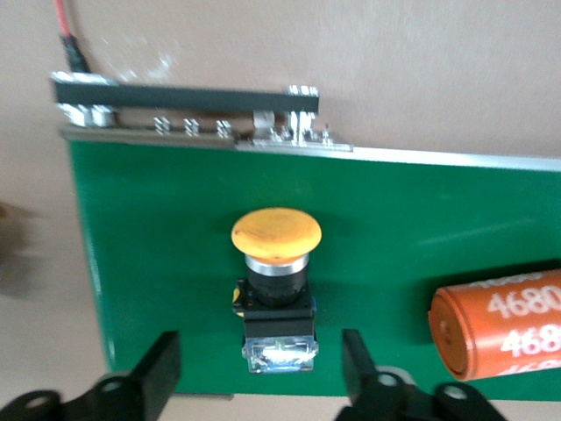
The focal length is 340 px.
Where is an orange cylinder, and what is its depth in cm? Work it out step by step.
Location: (493, 326)
Edge pixels: (492, 279), (505, 374)
Size in the image = √((505 − 492)² + (374 − 279)²) = 96 px
Physical size ≈ 4.4 cm
Distance = focal length × physical size ÷ size in the image = 340 × 4.4 ÷ 96 = 15.6 cm
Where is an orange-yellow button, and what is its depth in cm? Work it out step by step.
Location: (275, 236)
Edge pixels: (231, 236), (321, 236)
Size in the image = 321 − 231 = 90 px
Physical size ≈ 4.1 cm
Distance = focal length × physical size ÷ size in the image = 340 × 4.1 ÷ 90 = 15.5 cm
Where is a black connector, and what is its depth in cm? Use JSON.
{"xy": [76, 60], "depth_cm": 19.7}
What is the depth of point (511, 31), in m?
0.202
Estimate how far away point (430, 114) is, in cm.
21.8
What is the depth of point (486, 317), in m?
0.158
